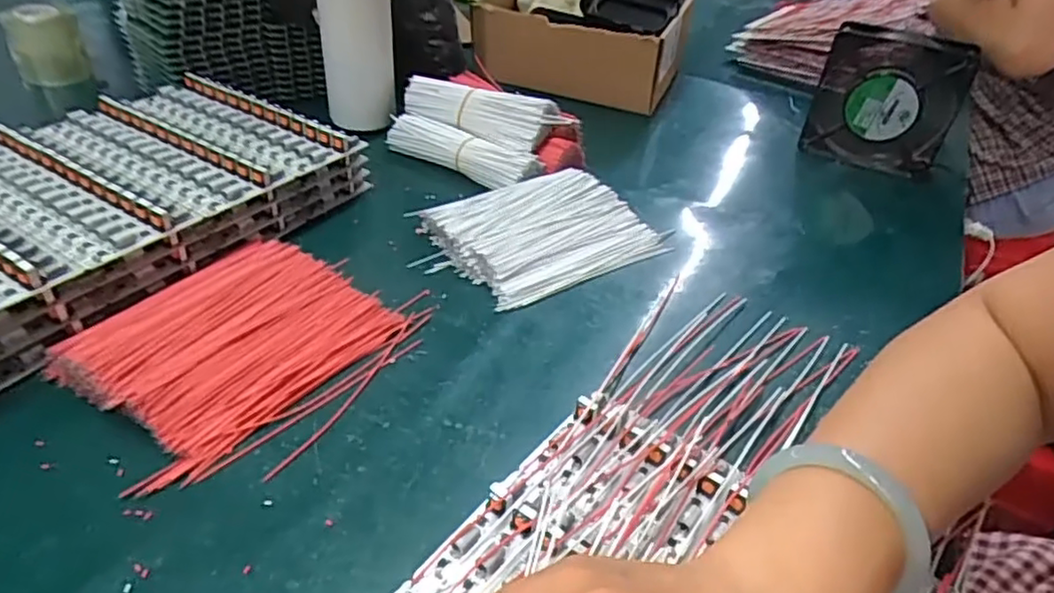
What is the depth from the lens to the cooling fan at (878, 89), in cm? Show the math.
Opposite edges: (820, 74), (957, 116)
Actual size across the view ≈ 13.4 cm
Size in the image = sqrt((957 - 820)^2 + (116 - 74)^2) = 143 px
Focal length ≈ 650 px
Depth = focal length * actual size / size in the image = 650 * 13.4 / 143 = 60.9 cm
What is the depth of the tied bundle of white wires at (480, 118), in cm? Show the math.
Opposite edges: (404, 98), (579, 128)
Actual size across the view ≈ 16.0 cm
Size in the image = sqrt((579 - 404)^2 + (128 - 98)^2) = 178 px
Depth = focal length * actual size / size in the image = 650 * 16.0 / 178 = 58.4 cm
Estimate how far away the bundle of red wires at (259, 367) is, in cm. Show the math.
Opposite edges: (119, 497), (410, 345)
Actual size across the view ≈ 19.1 cm
Size in the image = sqrt((410 - 119)^2 + (497 - 345)^2) = 328 px
Depth = focal length * actual size / size in the image = 650 * 19.1 / 328 = 37.9 cm
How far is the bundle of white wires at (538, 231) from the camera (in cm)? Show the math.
Opposite edges: (424, 272), (636, 212)
Actual size across the view ≈ 16.8 cm
Size in the image = sqrt((636 - 424)^2 + (272 - 212)^2) = 220 px
Depth = focal length * actual size / size in the image = 650 * 16.8 / 220 = 49.6 cm
